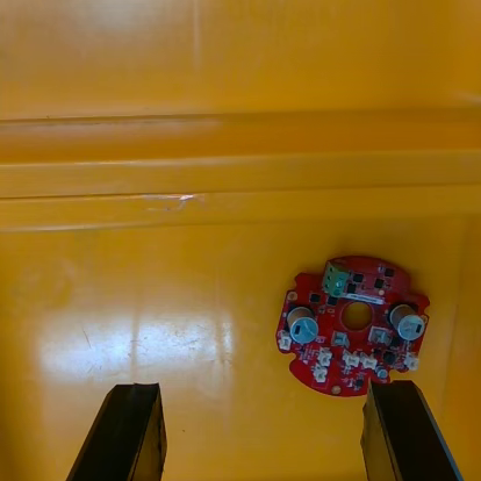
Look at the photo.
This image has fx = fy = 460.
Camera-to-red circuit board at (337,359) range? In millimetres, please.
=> Approximately 278 millimeters
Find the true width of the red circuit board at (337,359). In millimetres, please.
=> Approximately 88 millimeters
